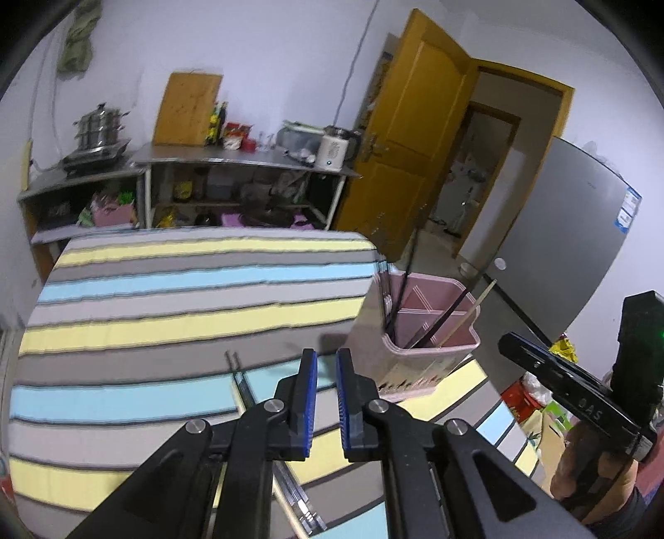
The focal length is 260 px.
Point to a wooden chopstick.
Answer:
(468,314)

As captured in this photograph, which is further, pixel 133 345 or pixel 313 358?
pixel 133 345

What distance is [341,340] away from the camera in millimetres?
376

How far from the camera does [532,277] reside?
83.1 centimetres

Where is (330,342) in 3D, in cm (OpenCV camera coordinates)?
(0.2, 7.6, 36.7)

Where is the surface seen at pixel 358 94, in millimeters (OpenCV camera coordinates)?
(206, -1356, 1375)

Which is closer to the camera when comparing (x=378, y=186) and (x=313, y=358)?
(x=313, y=358)

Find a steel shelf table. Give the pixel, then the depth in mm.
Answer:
(233, 162), 962 mm

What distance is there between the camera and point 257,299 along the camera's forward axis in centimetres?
38.7

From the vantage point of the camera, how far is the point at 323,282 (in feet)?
1.56

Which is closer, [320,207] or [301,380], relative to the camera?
[301,380]

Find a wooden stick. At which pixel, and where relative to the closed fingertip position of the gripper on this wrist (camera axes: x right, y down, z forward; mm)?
(283, 498), offset (-44, 168, 53)

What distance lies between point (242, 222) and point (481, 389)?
136.2cm

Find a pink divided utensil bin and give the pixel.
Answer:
(432, 344)

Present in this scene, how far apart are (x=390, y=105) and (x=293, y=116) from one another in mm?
600

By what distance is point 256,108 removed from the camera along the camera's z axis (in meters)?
1.18

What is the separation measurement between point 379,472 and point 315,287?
1.055 feet

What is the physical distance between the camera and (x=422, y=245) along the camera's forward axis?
282.4cm

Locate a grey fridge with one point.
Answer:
(560,257)

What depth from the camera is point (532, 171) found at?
1818 millimetres

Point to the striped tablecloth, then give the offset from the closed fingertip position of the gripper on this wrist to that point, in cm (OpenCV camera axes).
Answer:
(166,290), offset (-25.2, -3.3, 21.0)

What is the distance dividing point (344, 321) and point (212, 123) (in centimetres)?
136.6

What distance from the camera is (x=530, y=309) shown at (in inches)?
33.22
